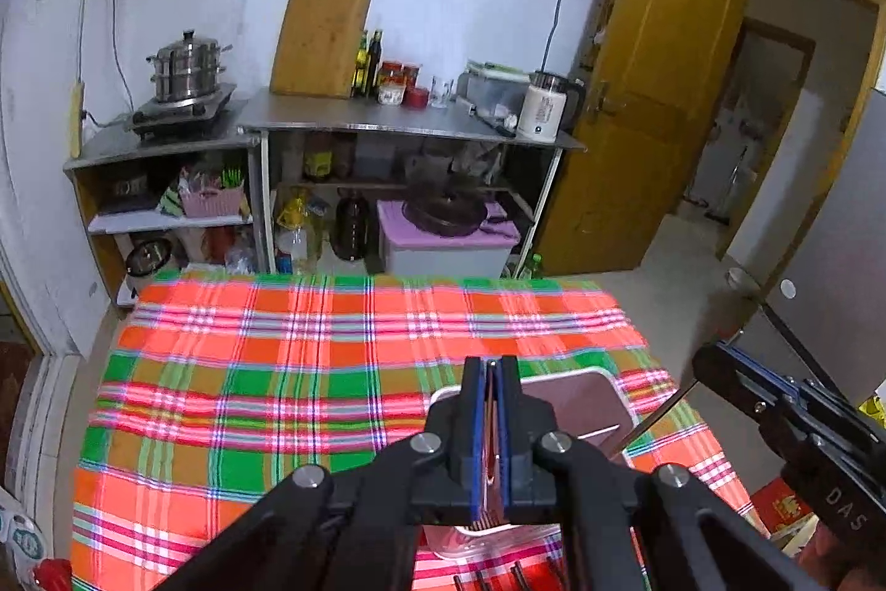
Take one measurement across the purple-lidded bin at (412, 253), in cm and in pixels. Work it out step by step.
True span ≈ 52.4 cm
Edges: (381, 237), (518, 242)
Span in the image = √((518 − 381)² + (242 − 237)²) = 137 px
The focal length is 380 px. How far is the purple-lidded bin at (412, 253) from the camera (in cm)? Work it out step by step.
Distance from the camera = focal length × true span ÷ span in the image = 380 × 52.4 ÷ 137 = 145.3 cm
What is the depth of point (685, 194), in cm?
324.4
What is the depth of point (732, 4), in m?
1.216
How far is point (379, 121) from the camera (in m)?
1.081
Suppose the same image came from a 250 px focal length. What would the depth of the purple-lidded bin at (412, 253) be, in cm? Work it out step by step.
Distance from the camera = focal length × true span ÷ span in the image = 250 × 52.4 ÷ 137 = 95.6 cm
